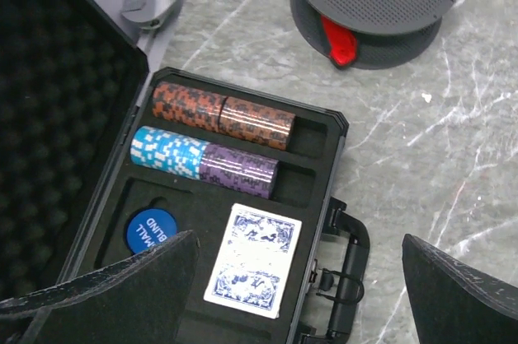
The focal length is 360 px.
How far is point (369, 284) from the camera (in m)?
0.380
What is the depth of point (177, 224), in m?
0.343
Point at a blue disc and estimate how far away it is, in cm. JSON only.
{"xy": [153, 226], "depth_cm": 34.7}
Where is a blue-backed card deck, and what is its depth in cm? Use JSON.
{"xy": [247, 284], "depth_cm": 31.5}
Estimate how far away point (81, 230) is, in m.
0.324
